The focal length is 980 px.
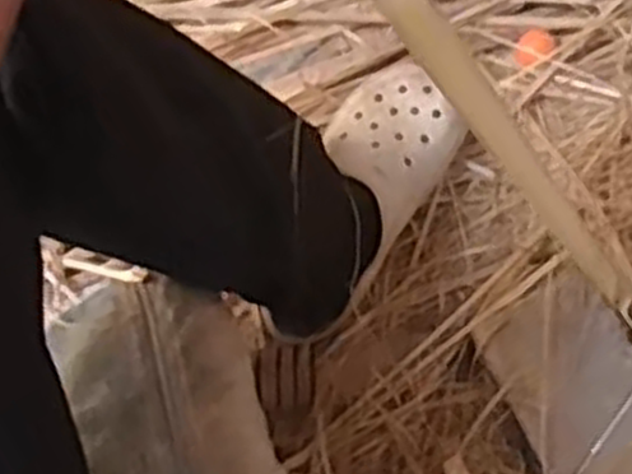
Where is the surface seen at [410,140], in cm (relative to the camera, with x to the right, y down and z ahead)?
(7.8, -7.8, 79.2)

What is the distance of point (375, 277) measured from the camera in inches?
32.75

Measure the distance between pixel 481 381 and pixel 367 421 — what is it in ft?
0.311

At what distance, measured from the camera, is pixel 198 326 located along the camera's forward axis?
687 mm

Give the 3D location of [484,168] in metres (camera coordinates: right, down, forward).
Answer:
(0.148, -0.060, 0.846)

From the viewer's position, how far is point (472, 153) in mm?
853

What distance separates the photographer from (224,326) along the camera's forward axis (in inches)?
27.77

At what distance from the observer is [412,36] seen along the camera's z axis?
40.0cm

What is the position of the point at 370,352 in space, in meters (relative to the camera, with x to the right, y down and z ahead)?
(0.045, 0.093, 0.798)

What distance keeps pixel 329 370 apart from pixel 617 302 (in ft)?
0.772

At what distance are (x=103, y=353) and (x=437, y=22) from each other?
36.7 centimetres

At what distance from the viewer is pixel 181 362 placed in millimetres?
650

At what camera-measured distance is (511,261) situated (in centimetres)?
79.8

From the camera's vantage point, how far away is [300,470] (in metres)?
0.775

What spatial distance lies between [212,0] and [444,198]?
0.934ft

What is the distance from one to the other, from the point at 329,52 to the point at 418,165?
169 millimetres

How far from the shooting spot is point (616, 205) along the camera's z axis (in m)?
0.817
